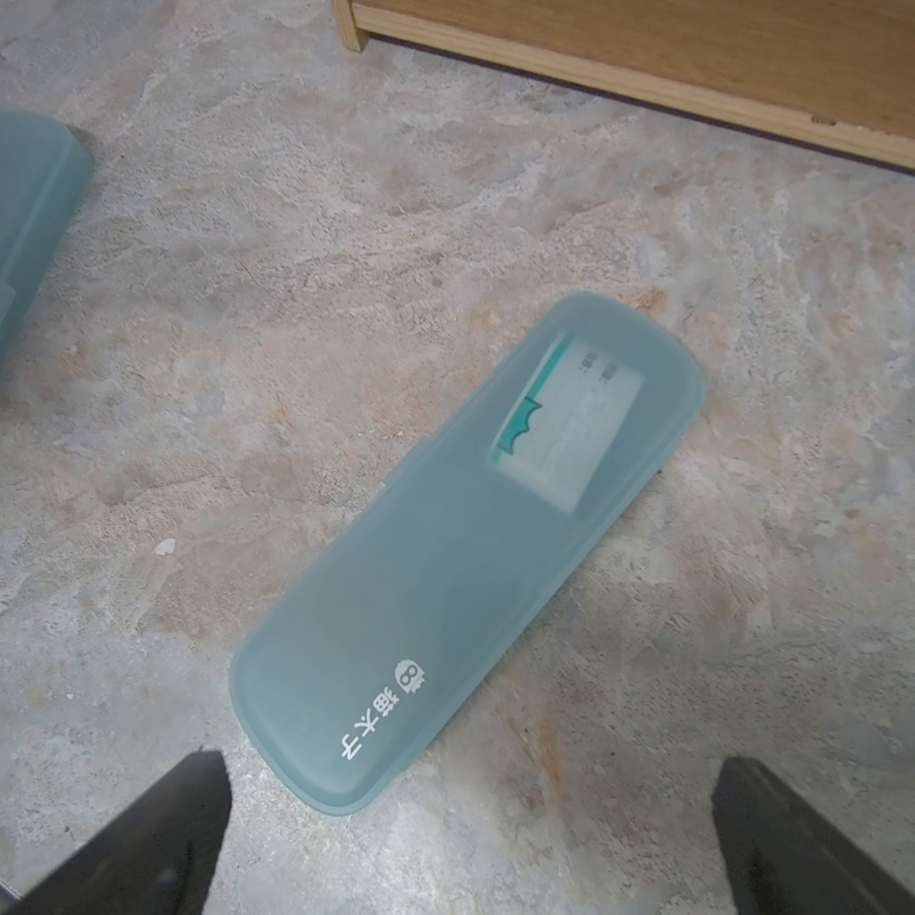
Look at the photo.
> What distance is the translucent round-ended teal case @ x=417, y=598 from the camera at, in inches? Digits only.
7.6
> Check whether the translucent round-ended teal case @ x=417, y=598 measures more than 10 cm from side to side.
no
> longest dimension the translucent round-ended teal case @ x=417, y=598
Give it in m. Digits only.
0.223
